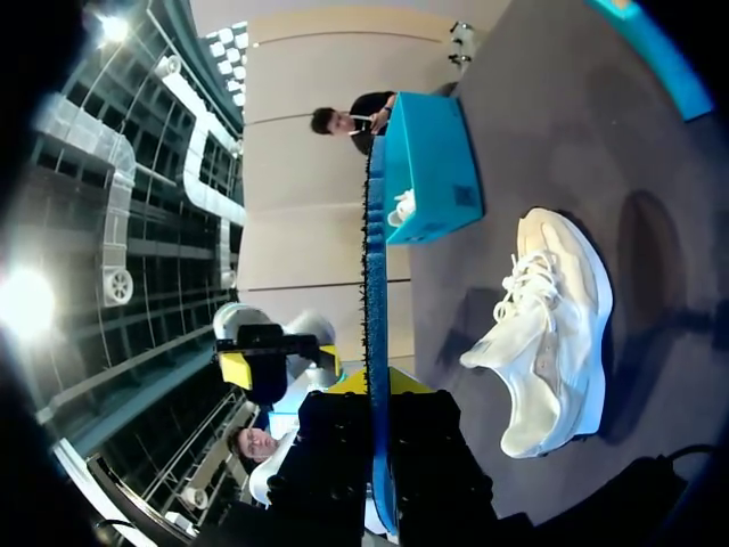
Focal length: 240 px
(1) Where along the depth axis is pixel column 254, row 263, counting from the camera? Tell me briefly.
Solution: About 166 cm from the camera.
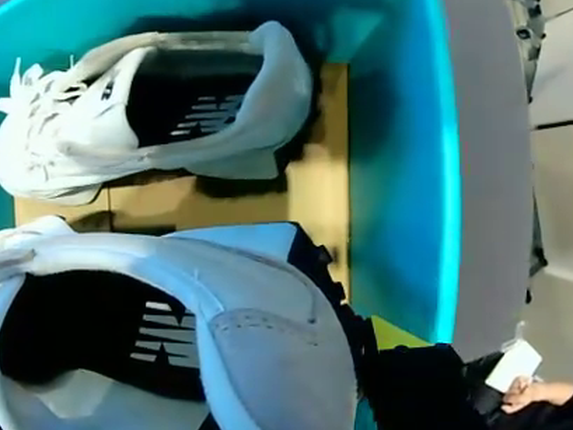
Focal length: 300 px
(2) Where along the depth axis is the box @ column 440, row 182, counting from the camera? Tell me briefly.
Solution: About 11 cm from the camera.
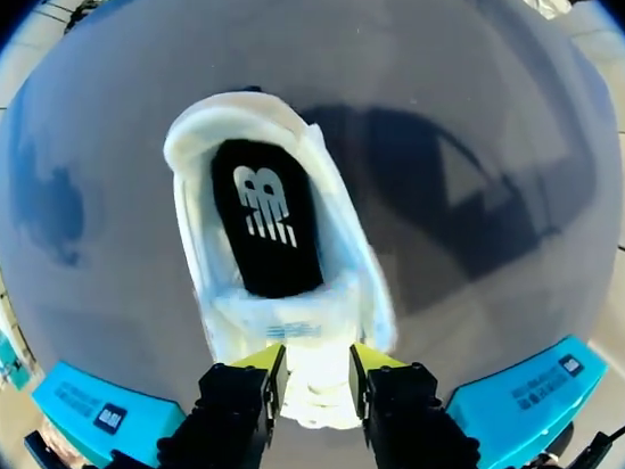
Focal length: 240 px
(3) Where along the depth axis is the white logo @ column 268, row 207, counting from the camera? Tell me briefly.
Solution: About 15 cm from the camera.
